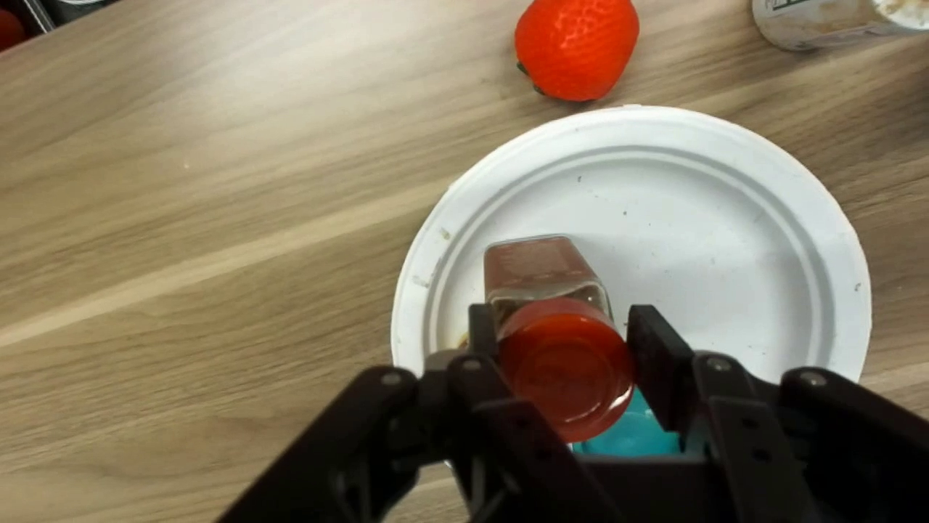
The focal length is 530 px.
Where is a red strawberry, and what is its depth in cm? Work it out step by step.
Position in the image: (576, 48)
Edge pixels: (515, 51), (633, 51)
Span in pixels = 633 - 515 = 118 px
Real span ≈ 4.4 cm
Distance from the camera = focal length × real span / span in pixels = 530 × 4.4 / 118 = 19.8 cm
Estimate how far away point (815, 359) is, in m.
0.250
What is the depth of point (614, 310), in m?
0.266
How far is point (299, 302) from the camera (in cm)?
27.5
